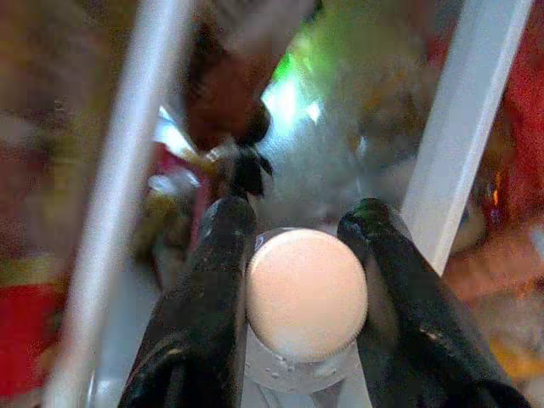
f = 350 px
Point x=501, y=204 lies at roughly 32.4 cm from the camera.
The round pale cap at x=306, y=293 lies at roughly 7.2 cm from the camera.
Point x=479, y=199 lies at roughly 33.1 cm from the camera.
